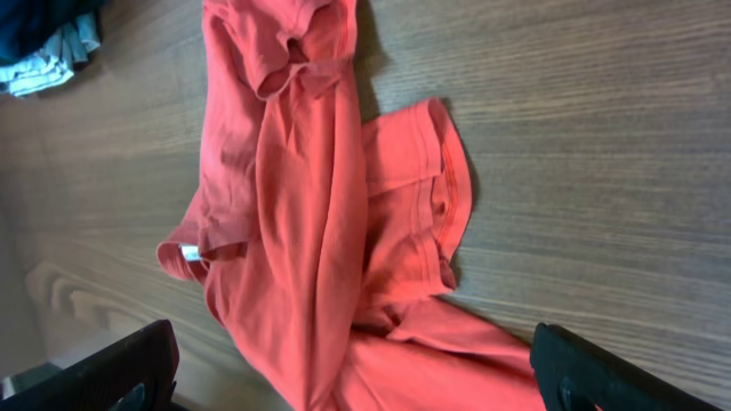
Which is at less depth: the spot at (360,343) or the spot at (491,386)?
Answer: the spot at (491,386)
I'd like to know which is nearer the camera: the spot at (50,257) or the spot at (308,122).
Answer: Closer: the spot at (308,122)
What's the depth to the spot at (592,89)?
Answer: Somewhere near 200 mm.
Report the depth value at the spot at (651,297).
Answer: 205 mm or so.
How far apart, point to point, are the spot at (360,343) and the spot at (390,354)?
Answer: That's roughly 25 mm.
